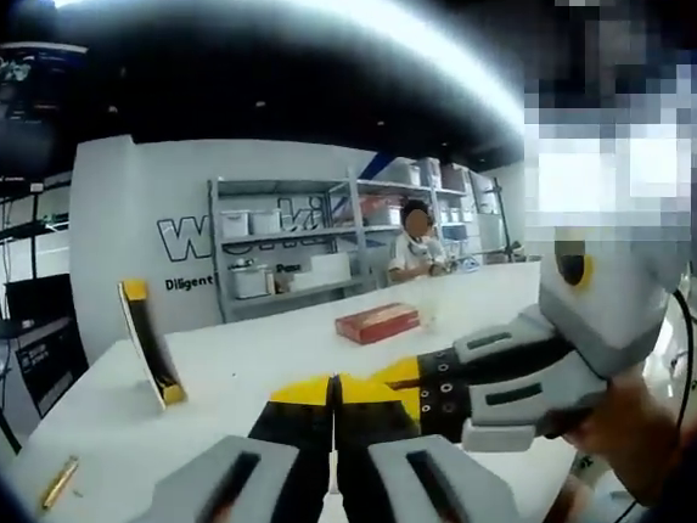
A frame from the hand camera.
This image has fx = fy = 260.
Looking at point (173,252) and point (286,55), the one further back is point (173,252).
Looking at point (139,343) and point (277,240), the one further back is point (277,240).
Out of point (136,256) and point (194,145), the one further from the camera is point (194,145).
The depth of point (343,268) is 2.89 m.
